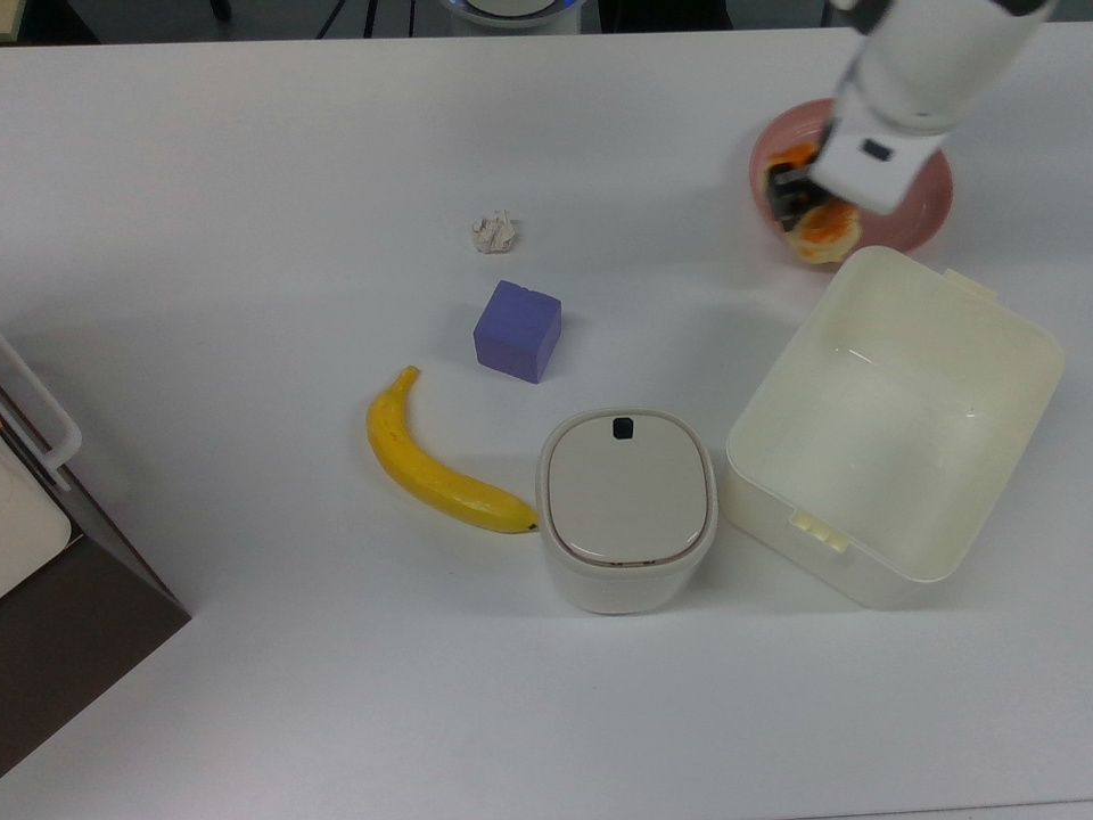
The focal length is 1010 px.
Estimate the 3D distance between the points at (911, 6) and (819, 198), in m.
0.236
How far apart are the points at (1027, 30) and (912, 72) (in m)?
0.069
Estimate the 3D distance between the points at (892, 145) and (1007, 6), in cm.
13.3
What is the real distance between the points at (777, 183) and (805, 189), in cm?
4.8
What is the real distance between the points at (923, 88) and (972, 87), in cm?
3.0
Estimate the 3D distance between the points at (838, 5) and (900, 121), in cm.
8.7
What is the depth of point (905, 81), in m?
0.648
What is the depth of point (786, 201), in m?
0.821
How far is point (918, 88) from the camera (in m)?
0.647
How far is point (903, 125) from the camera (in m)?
0.685
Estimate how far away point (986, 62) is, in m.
0.612
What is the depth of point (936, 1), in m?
0.589
